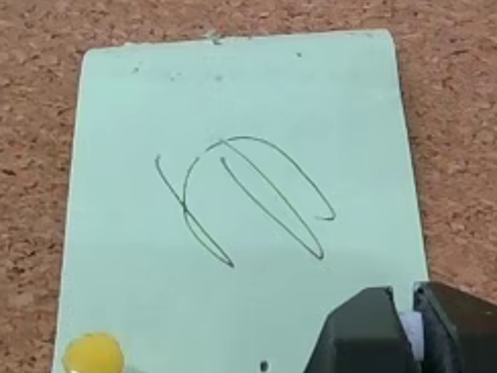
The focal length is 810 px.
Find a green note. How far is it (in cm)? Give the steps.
Pixel: (241, 198)
Edges: (66, 245), (420, 228)
Span in pixels = √((420 − 66)² + (245 − 228)²) = 354 px
True span ≈ 4.9 cm
Distance from the camera = focal length × true span / span in pixels = 810 × 4.9 / 354 = 11.2 cm
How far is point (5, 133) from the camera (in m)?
0.123
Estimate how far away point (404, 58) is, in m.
0.141
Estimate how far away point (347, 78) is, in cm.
12.9
